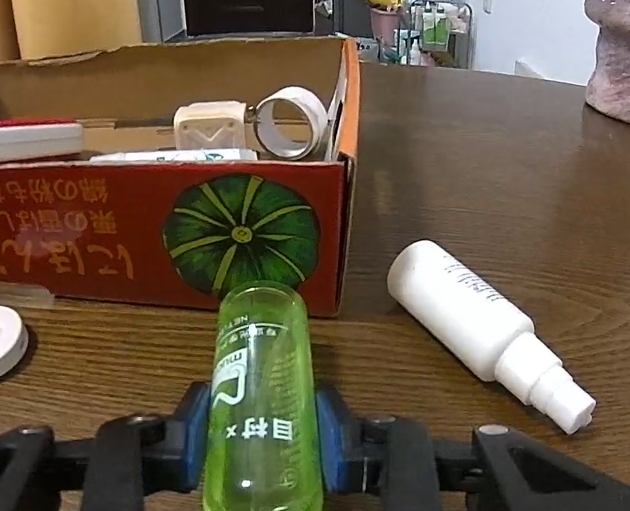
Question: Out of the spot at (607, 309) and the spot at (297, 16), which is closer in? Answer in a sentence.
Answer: From the camera's viewpoint, the closer of the spot at (607, 309) and the spot at (297, 16) is the spot at (607, 309).

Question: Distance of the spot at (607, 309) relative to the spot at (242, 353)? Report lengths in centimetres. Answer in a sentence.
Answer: The spot at (607, 309) lies at a distance from the spot at (242, 353) of about 18.2 cm.

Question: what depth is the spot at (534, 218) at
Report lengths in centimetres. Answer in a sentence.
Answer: The estimated depth of the spot at (534, 218) from the camera is 28.9 cm.

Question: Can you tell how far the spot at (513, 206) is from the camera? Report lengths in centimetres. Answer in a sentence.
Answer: The spot at (513, 206) lies at roughly 30.1 cm from the camera.

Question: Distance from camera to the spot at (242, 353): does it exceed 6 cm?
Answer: yep

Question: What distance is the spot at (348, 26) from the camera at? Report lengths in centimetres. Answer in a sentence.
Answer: Measured from the camera, the spot at (348, 26) is 287.7 cm away.

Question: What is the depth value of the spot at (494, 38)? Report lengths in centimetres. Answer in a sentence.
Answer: Looking through the camera, the spot at (494, 38) is about 158.4 cm away.

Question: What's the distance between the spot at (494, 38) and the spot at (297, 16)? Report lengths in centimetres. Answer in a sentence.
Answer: The direct distance between the spot at (494, 38) and the spot at (297, 16) works out to 317.6 cm.

